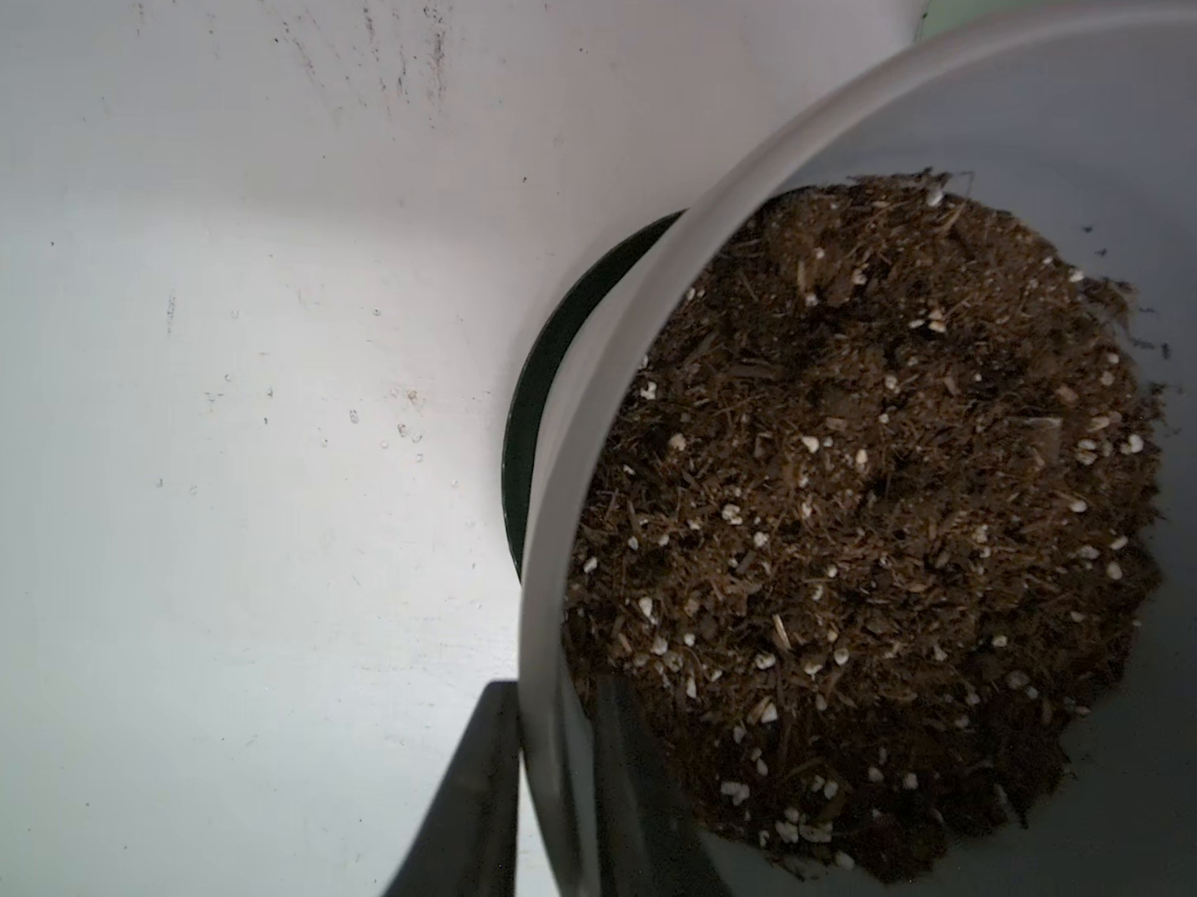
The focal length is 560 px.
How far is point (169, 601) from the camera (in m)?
0.25
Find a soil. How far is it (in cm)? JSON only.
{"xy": [863, 568], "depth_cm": 14.1}
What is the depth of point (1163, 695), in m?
0.14
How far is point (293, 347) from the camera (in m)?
0.25
